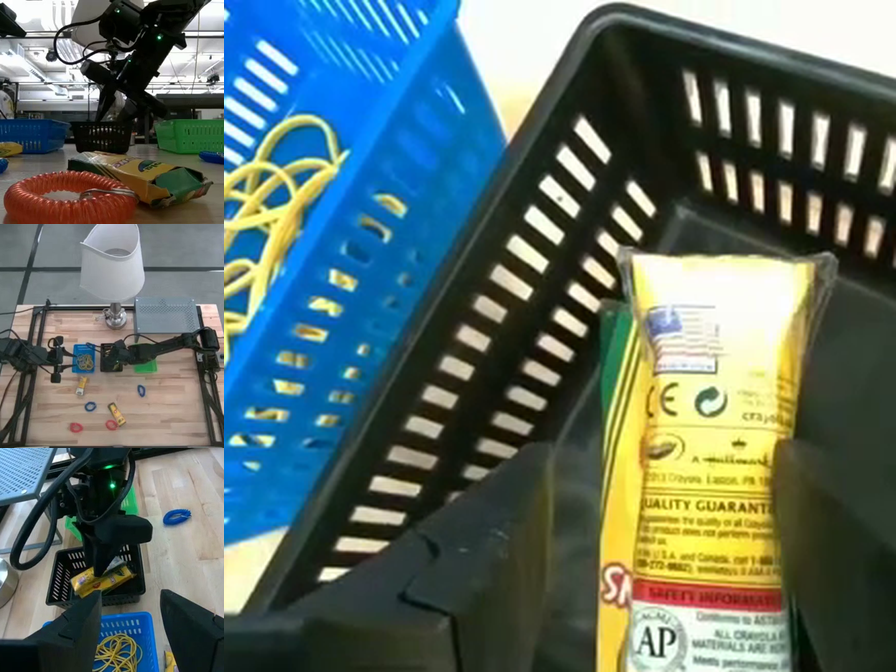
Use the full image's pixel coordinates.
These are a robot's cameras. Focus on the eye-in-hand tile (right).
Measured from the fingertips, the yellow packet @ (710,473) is 6 mm away.
